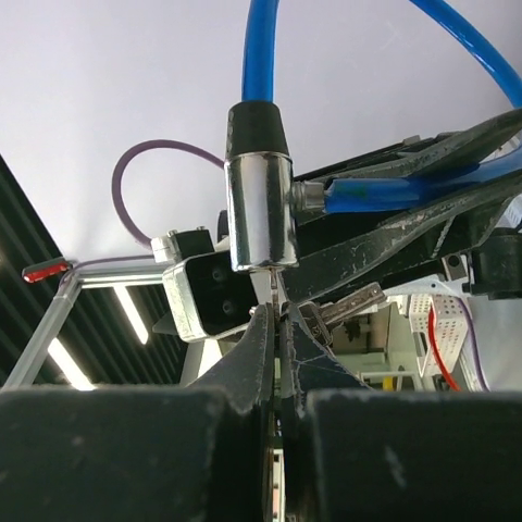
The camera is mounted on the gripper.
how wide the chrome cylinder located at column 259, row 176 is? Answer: 2.0 cm
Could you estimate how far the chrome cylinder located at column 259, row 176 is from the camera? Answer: 13.4 cm
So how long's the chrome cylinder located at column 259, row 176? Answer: 3.7 cm
